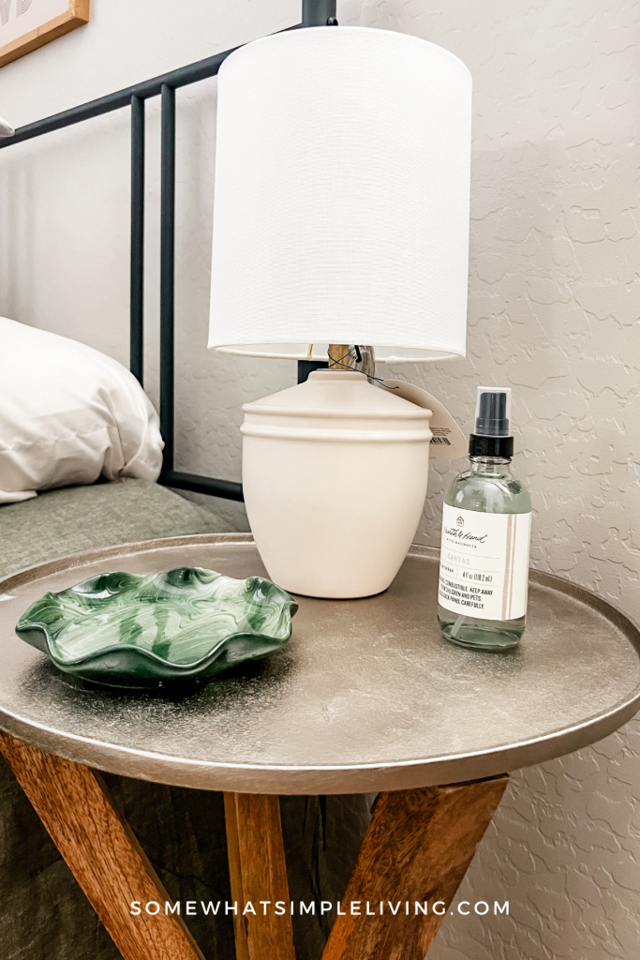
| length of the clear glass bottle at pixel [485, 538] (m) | 0.14 |
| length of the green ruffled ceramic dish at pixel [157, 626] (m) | 0.14 |
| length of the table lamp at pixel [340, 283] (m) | 0.32 |
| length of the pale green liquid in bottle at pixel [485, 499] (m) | 0.11 |
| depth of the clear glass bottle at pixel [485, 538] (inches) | 19 |
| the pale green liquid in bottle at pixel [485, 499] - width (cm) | 5 |
